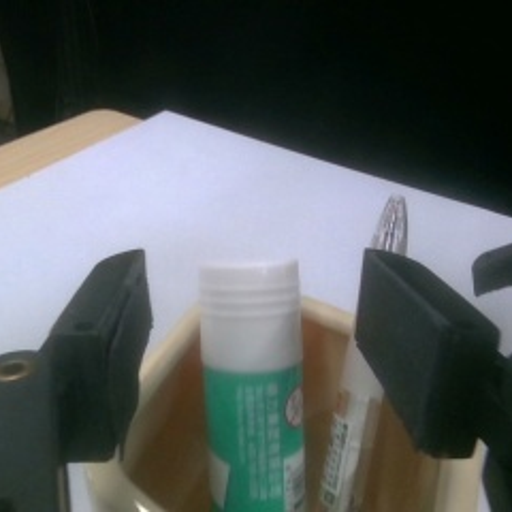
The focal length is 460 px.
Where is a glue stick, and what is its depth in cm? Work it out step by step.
Pixel: (250, 346)
Opposite edges: (206, 387), (300, 385)
Span in the image = √((300 - 206)² + (387 - 385)²) = 94 px
Real span ≈ 2.3 cm
Distance = focal length × real span / span in the image = 460 × 2.3 / 94 = 11.3 cm
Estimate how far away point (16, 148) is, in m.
0.49
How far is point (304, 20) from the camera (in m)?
0.74
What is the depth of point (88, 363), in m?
0.07
